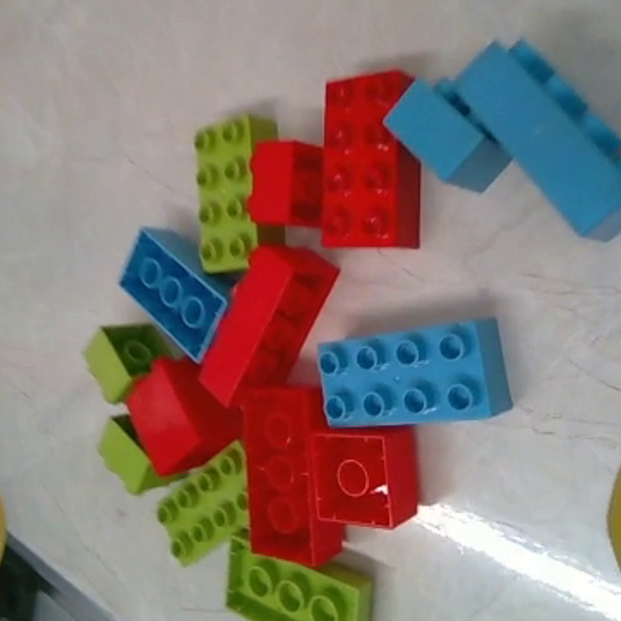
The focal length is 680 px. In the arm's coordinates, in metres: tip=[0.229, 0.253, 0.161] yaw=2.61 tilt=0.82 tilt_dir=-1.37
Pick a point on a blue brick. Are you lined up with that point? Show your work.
Blue brick: pixel (434, 373)
Where the gripper would land if lowered straight down: (580, 394)
Gap right in the image ≈ -0.042 m
Gap up in the image ≈ 0.007 m
Image right, in the arm's axes = (cos(yaw), sin(yaw)) = (cos(2.61), sin(2.61)) = (-0.862, 0.507)
Image up, in the arm's axes = (-sin(yaw), cos(yaw)) = (-0.507, -0.862)
Move = gap right × image right + gap up × image up = -0.042 × (-0.862, 0.507) + 0.007 × (-0.507, -0.862) = (0.033, -0.027) m
Goal = tip + move = (0.229, 0.253) + (0.033, -0.027) = (0.262, 0.226) m
Distance to move = √(0.033² + (-0.027)²) = 0.043 m
Lined up (within 0.02 m)? 0.043 ≥ 0.02, so no
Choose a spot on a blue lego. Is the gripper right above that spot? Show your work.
Blue lego: pixel (537, 119)
Where the gripper would land if lowered straight down: (580, 394)
Gap right in the image ≈ 0.000 m
Gap up in the image ≈ 0.082 m
Image right, in the arm's axes = (cos(yaw), sin(yaw)) = (cos(2.61), sin(2.61)) = (-0.862, 0.507)
Image up, in the arm's axes = (-sin(yaw), cos(yaw)) = (-0.507, -0.862)
Move = gap right × image right + gap up × image up = 0.000 × (-0.862, 0.507) + 0.082 × (-0.507, -0.862) = (-0.042, -0.071) m
Goal = tip + move = (0.229, 0.253) + (-0.042, -0.071) = (0.187, 0.182) m
Distance to move = √((-0.042)² + (-0.071)²) = 0.082 m
Lined up (within 0.02 m)? 0.082 ≥ 0.02, so no
